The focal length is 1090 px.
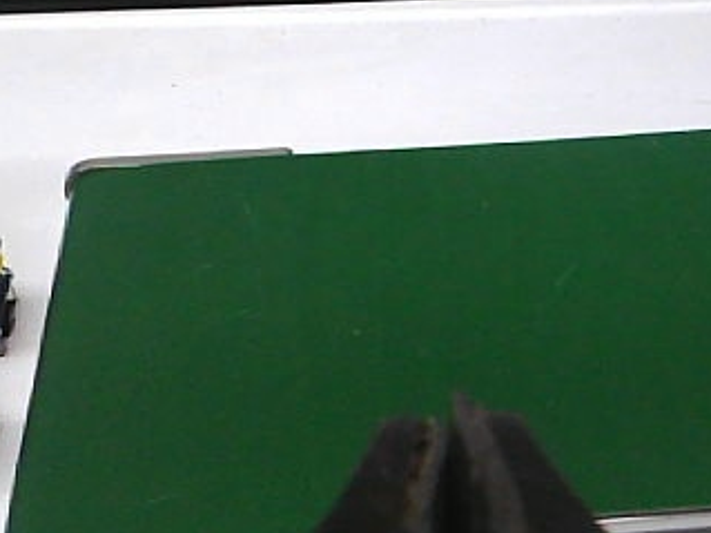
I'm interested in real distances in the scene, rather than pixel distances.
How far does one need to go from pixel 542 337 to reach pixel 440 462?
0.232m

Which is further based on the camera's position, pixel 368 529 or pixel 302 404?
pixel 302 404

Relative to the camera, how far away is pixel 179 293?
1.163ft

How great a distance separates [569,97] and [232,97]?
0.523 feet

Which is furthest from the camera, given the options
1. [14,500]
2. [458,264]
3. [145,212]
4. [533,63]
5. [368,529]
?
[533,63]

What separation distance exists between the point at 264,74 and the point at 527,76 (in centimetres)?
12.7

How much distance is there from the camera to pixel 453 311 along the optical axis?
0.343 m

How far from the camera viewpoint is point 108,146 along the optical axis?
19.78 inches

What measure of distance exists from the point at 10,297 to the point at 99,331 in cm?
10.6

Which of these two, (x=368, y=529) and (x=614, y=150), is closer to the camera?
(x=368, y=529)

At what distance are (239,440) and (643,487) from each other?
114mm

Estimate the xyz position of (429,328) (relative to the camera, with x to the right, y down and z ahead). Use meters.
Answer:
(0.023, 0.019, 0.339)

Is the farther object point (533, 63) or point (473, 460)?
point (533, 63)

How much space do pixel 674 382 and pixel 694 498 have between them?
0.125ft

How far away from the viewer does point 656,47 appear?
1.742ft

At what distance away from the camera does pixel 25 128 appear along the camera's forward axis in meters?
0.513

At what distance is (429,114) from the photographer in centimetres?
50.7

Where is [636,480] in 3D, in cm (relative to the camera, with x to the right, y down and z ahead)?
(7.7, 5.9, 29.9)

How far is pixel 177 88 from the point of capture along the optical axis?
0.527 metres

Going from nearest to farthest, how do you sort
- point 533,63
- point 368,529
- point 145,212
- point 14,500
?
point 368,529 < point 14,500 < point 145,212 < point 533,63

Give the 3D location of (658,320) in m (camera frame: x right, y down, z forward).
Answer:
(0.094, 0.017, 0.334)

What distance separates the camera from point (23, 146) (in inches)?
19.89

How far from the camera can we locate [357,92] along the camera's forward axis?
20.45 inches
